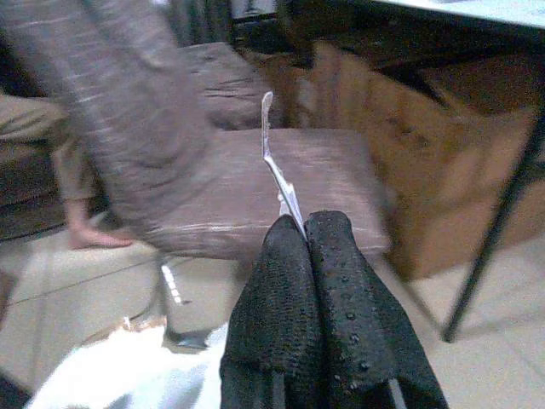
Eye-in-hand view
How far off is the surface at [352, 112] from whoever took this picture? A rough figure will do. 101 centimetres
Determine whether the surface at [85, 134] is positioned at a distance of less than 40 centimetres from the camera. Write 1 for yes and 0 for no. 0
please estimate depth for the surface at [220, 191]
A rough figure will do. 68 centimetres
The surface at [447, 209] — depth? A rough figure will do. 82 centimetres
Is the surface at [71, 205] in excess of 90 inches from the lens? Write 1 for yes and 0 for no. 0
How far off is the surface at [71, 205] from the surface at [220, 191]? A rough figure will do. 64 centimetres
